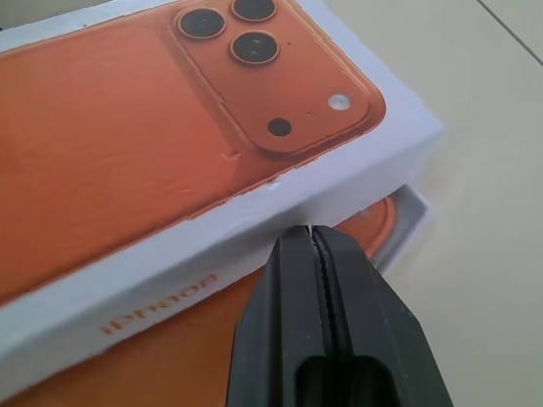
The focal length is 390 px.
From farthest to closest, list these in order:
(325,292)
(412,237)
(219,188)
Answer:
(412,237), (219,188), (325,292)

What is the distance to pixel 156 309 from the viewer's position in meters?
0.098

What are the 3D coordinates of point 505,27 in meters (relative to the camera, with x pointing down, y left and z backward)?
(-0.093, -0.123, -0.203)

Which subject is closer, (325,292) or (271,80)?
(325,292)

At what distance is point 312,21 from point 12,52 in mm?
91

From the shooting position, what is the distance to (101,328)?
0.091 m

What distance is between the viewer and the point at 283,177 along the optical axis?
9.8cm

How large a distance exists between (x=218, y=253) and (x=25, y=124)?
0.062 metres

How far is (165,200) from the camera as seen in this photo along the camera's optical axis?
93mm

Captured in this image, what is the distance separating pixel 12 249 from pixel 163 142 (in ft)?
0.140

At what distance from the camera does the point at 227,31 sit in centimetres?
12.4

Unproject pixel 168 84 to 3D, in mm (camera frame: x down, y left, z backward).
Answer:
(-34, 30, -112)

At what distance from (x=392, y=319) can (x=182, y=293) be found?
5.5cm

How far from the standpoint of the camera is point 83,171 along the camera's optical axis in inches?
3.79

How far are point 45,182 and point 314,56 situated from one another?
83mm

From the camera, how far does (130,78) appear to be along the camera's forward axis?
11.2 centimetres

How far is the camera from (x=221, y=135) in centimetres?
10.4

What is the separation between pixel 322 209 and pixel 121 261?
0.170 feet

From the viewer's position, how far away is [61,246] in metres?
0.087

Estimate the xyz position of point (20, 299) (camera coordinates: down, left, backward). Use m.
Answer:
(0.020, 0.053, -0.082)

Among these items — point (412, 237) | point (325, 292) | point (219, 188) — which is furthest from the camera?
point (412, 237)

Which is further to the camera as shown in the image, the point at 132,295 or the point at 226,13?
the point at 226,13

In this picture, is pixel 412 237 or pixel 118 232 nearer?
pixel 118 232
